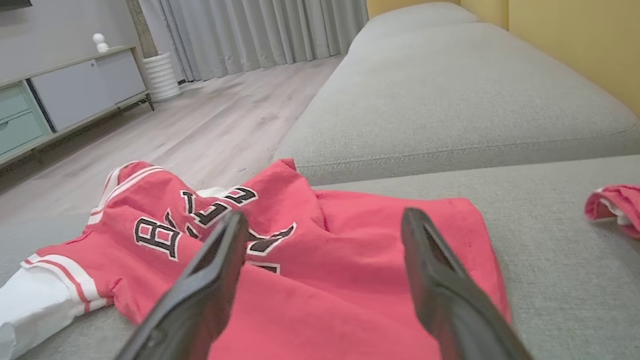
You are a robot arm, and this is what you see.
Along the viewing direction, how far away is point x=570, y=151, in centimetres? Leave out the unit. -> 48.6
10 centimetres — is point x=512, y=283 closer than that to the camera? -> no
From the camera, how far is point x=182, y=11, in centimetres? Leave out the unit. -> 372.5
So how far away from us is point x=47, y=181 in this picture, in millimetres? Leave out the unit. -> 1915
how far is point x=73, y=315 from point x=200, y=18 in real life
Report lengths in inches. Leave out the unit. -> 155.8
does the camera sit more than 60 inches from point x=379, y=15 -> yes
